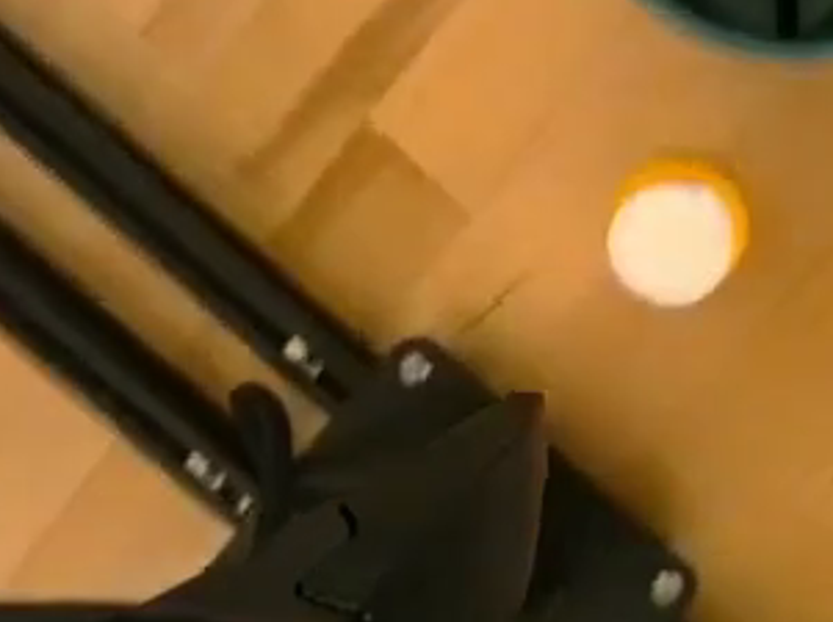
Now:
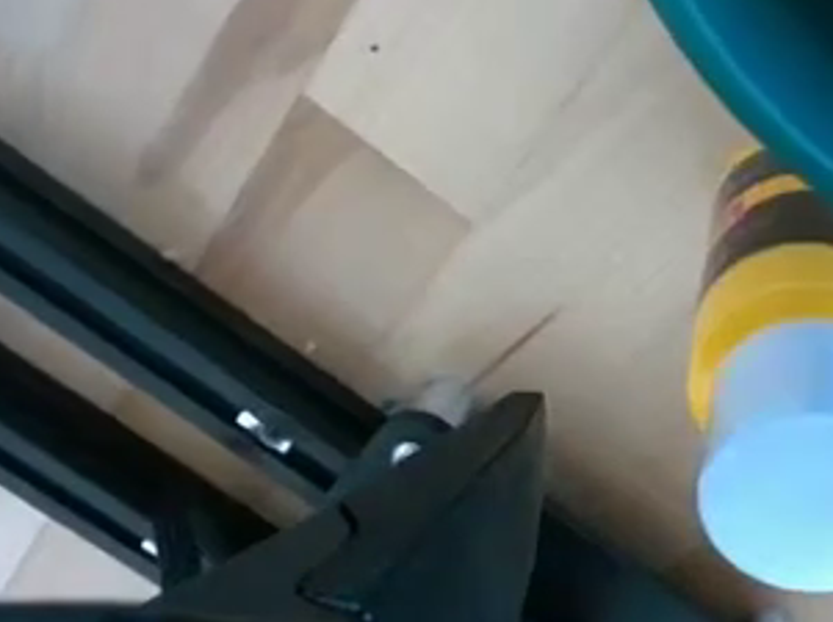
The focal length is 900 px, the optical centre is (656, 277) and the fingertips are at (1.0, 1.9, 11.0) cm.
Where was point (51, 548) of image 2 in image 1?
[113, 466]
